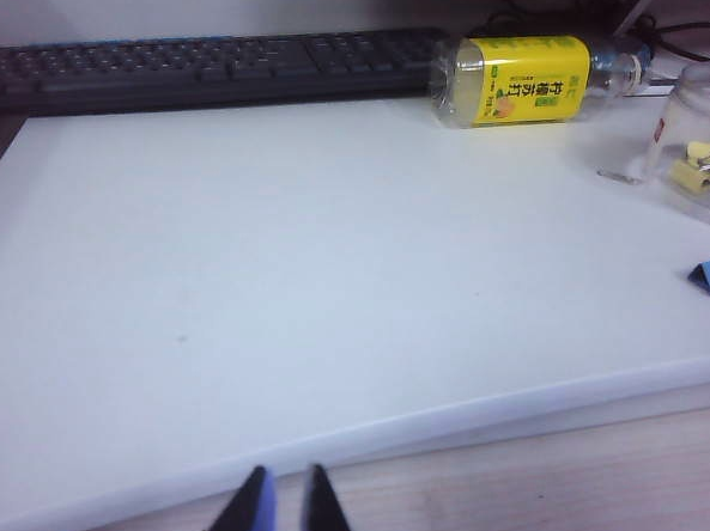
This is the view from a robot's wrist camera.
I want to know the distance between the gripper fingertips and the tiny yellowish binder clips near (697, 165).
[A] 49.7 centimetres [B] 34.0 centimetres [C] 72.5 centimetres [D] 23.3 centimetres
Answer: [B]
